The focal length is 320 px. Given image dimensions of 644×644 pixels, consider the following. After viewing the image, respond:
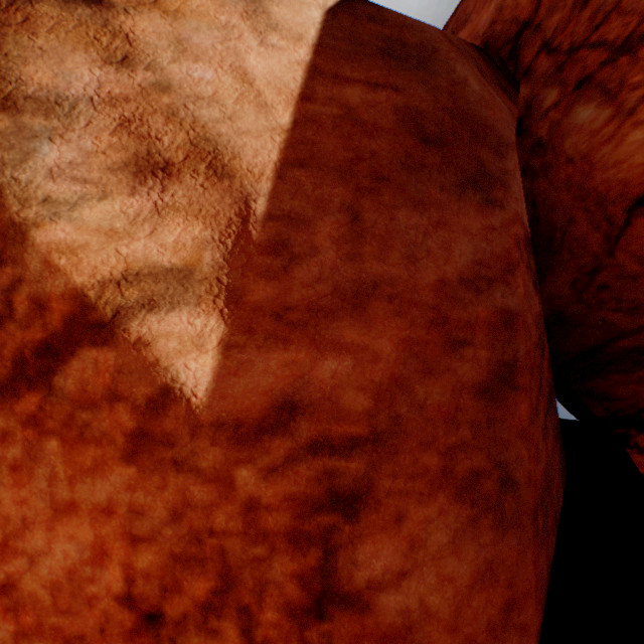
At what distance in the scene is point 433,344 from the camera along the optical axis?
1956mm

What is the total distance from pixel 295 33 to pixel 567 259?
14.2ft

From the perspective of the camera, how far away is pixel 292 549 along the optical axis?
162 cm

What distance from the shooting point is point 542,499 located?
7.79 ft

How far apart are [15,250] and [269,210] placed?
4.21ft

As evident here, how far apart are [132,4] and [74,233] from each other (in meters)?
1.50

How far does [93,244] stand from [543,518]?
3.42 meters

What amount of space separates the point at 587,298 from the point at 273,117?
4.53 metres

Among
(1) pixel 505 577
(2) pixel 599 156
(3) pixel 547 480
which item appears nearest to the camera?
(1) pixel 505 577

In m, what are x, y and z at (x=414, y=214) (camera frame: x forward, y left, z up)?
(2.08, -0.59, 0.69)

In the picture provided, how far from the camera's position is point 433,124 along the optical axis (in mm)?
2252

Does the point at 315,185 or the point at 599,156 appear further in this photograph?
the point at 599,156

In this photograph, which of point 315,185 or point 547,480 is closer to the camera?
point 315,185

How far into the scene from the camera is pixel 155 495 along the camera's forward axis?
5.38ft

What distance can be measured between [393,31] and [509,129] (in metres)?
1.11

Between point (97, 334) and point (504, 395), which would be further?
point (504, 395)

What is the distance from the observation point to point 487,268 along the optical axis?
7.02 ft

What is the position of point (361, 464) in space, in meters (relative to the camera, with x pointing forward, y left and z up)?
(1.74, -0.22, -0.77)

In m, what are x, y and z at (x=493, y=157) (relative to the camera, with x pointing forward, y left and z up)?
(2.28, -1.22, 1.17)

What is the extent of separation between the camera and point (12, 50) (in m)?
1.73

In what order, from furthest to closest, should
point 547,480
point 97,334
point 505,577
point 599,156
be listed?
point 599,156
point 547,480
point 505,577
point 97,334

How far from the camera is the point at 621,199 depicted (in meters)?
3.73

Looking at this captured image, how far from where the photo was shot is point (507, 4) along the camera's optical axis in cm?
444
